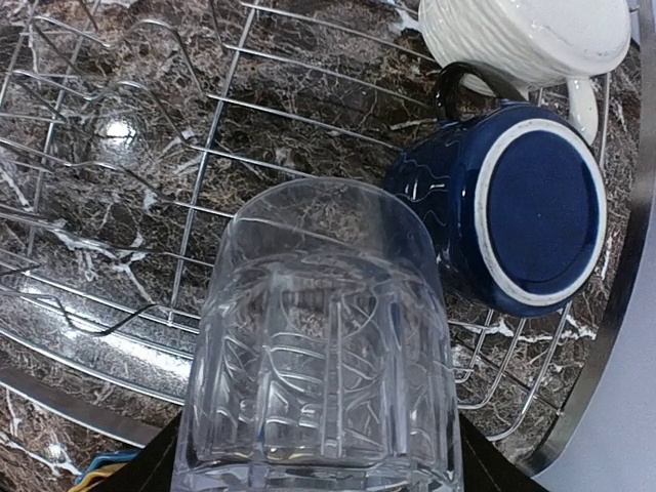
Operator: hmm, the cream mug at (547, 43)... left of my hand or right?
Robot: My answer: right.
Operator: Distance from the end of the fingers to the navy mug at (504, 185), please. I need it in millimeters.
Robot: About 98 mm straight-line.
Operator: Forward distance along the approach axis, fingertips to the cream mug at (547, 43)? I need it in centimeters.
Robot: Roughly 6.9 cm ahead of the tips.
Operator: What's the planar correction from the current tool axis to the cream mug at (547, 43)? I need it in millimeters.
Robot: It's 93 mm to the right and 117 mm up in the gripper's frame.
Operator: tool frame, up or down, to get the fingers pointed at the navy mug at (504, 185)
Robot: For pointing at the navy mug at (504, 185), the required vertical shift in the gripper's own frame is up.
